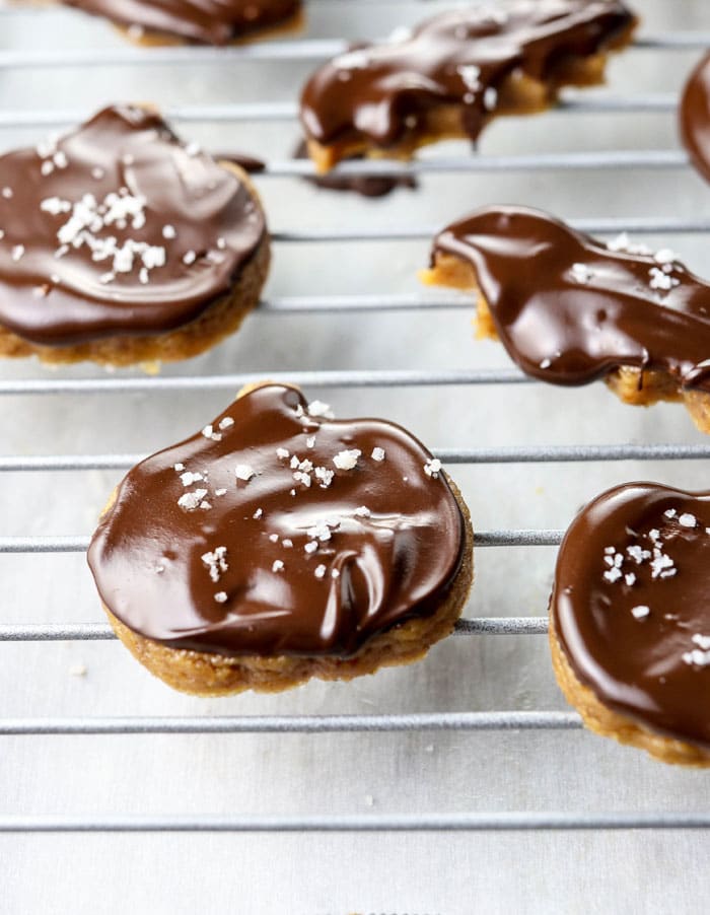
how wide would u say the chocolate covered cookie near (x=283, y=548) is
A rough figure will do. 6 centimetres.
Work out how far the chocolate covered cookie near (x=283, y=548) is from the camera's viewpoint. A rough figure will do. 28 centimetres.
